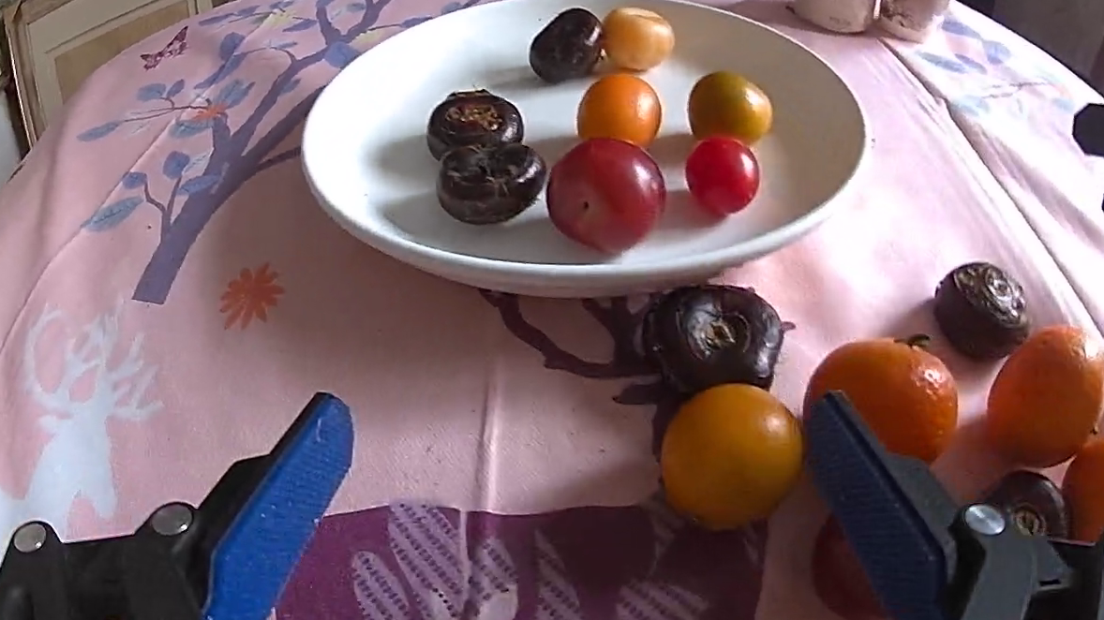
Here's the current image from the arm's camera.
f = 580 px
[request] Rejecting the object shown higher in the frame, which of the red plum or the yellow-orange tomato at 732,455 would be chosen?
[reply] the yellow-orange tomato
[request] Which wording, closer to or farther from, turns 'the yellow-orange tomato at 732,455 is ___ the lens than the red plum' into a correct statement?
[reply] closer to
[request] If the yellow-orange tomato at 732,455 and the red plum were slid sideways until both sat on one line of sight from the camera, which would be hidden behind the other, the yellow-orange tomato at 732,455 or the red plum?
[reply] the red plum
